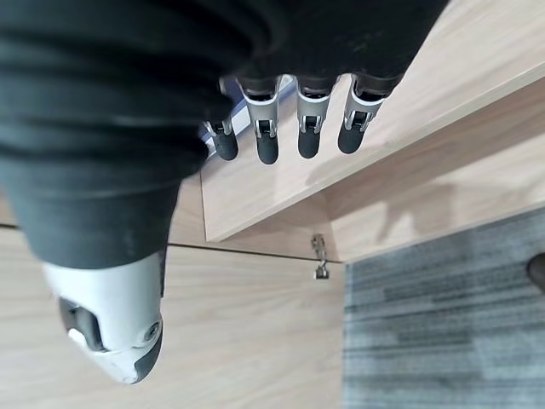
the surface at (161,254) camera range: 0.062 m
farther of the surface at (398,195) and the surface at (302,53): the surface at (398,195)
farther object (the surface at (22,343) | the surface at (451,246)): the surface at (451,246)
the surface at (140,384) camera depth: 0.295 m
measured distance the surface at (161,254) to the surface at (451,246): 0.665 m
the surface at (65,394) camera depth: 0.247 m
